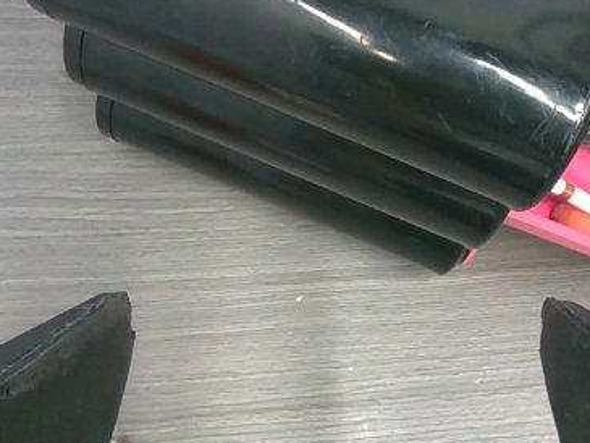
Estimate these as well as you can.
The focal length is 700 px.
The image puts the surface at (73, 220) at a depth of 37.9cm.
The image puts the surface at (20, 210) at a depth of 37.9cm.
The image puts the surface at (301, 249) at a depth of 38.0cm.
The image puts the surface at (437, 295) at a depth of 37.6cm.
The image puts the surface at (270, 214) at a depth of 38.4cm.
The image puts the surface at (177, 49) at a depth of 22.6cm.
